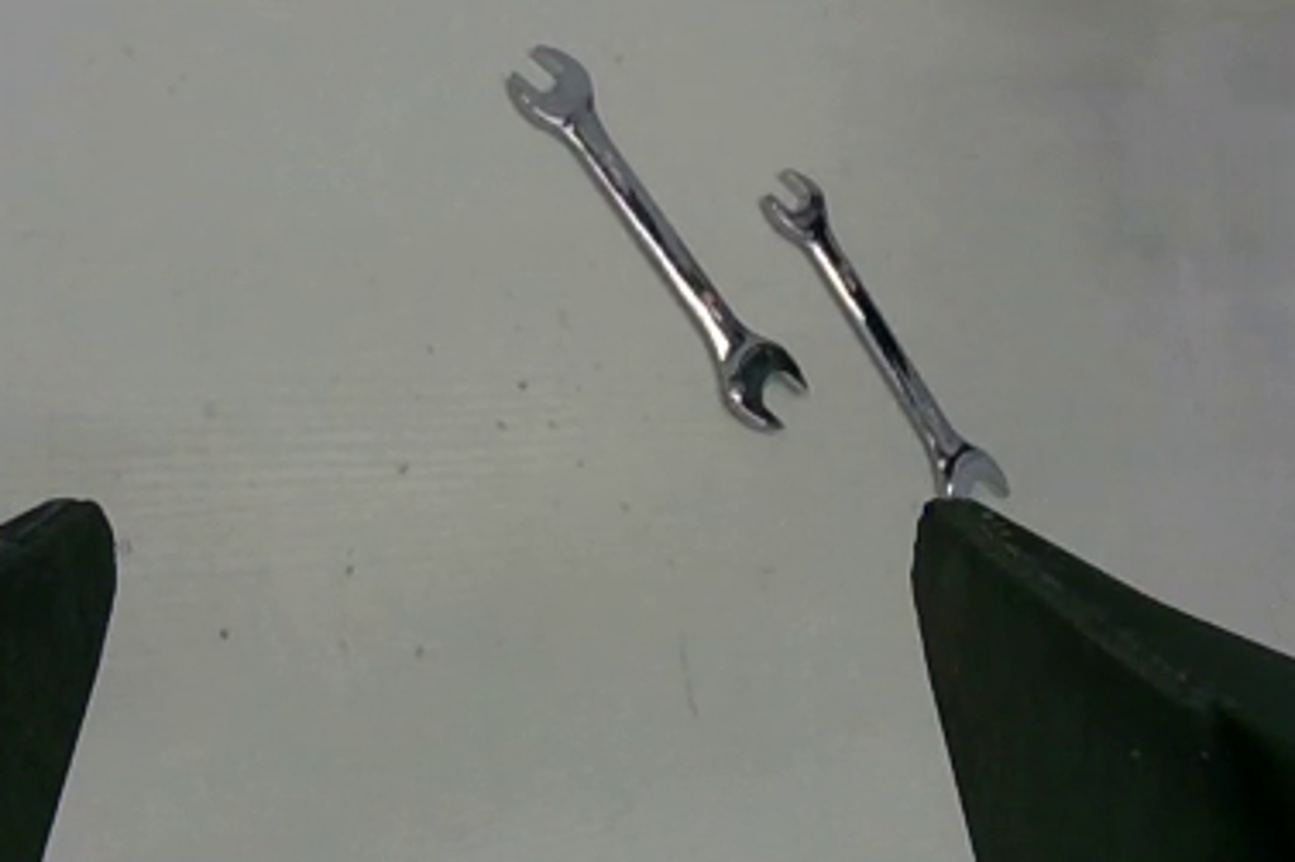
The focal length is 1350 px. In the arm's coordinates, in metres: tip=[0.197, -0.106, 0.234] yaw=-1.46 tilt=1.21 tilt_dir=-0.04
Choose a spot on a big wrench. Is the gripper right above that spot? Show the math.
Big wrench: pixel (565, 111)
Where the gripper would land: (199, 684)
Error right in the picture ≈ 0.106 m
Error up in the picture ≈ 0.193 m
Picture right, in the arm's axes = (cos(yaw), sin(yaw)) = (cos(-1.46), sin(-1.46)) = (0.111, -0.994)
Picture up, in the arm's axes = (-sin(yaw), cos(yaw)) = (0.994, 0.111)
Move = error right · picture right + error up · picture up = 0.106 · (0.111, -0.994) + 0.193 · (0.994, 0.111) = (0.204, -0.084) m
New position = tip + move = (0.197, -0.106) + (0.204, -0.084) = (0.401, -0.190) m
Distance to move = √(0.204² + (-0.084)²) = 0.221 m
Lined up (within 0.02 m)? 0.221 ≥ 0.02, so no
